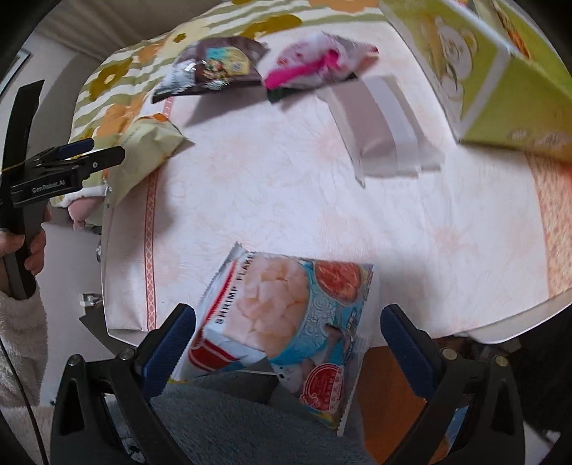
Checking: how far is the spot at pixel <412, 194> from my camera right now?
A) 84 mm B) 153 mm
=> B)
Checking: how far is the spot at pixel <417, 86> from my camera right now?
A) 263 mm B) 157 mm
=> B)
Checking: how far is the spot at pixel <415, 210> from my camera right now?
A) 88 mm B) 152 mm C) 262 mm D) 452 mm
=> B)
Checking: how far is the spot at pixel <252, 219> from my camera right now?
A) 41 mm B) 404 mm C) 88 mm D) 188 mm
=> D)
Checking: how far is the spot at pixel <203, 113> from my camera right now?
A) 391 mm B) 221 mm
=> B)
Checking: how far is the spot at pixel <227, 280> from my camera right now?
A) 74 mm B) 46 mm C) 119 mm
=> C)
